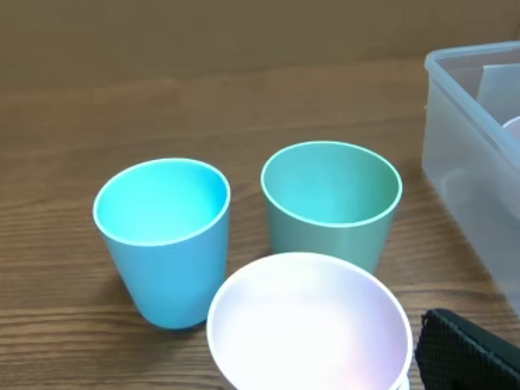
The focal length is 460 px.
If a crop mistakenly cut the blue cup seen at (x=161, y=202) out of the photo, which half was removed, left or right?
Left.
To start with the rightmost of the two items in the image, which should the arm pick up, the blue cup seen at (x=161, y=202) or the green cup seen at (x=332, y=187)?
The green cup.
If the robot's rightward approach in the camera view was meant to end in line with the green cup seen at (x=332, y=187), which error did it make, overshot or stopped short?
Stopped short.
